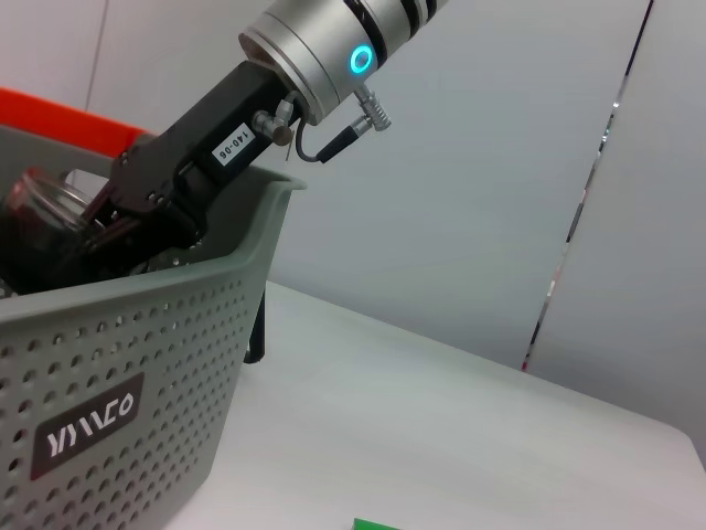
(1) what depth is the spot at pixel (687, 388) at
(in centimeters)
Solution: The depth is 84.6 cm.
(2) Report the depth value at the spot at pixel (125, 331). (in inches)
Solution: The spot at pixel (125, 331) sits about 9.8 in away.
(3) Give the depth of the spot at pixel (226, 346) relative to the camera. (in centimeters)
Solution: 35.2 cm or so.
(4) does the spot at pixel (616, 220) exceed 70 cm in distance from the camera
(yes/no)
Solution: yes
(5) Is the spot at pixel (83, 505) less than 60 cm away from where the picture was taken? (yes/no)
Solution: yes
